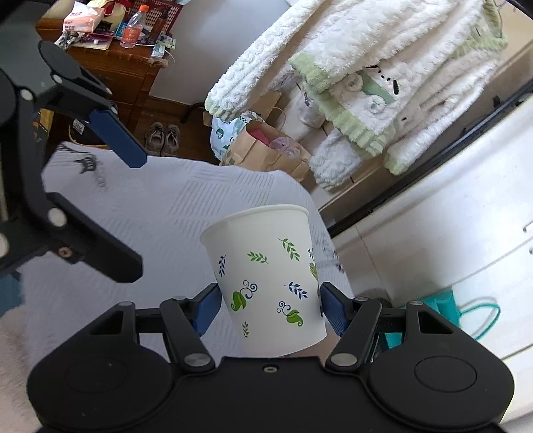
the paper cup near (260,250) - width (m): 0.050
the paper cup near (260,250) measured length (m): 0.072
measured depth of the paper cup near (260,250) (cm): 11.5
